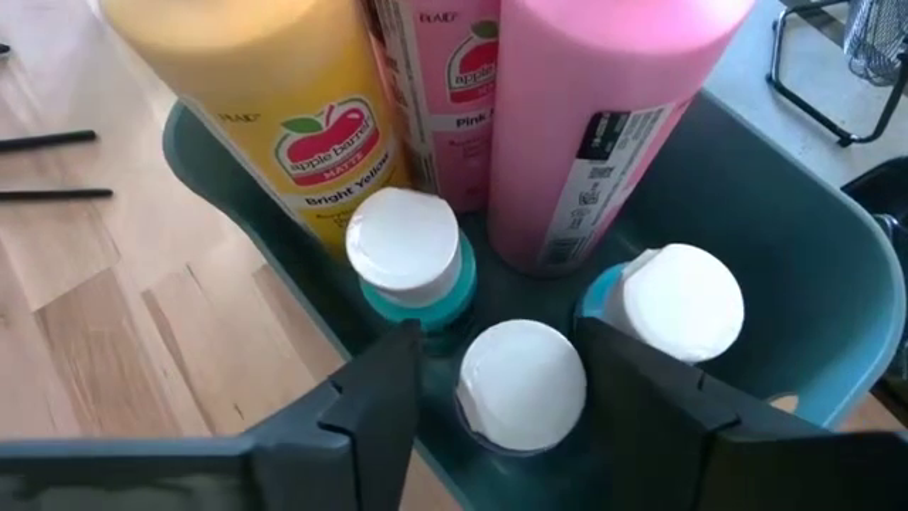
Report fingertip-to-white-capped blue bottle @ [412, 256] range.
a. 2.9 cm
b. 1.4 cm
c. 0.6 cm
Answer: a
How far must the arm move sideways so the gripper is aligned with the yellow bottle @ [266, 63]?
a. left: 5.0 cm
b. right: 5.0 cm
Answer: a
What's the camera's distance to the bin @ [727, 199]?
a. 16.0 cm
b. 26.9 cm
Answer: a
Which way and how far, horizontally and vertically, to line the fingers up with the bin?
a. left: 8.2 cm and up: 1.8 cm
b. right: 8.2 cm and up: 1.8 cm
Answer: b
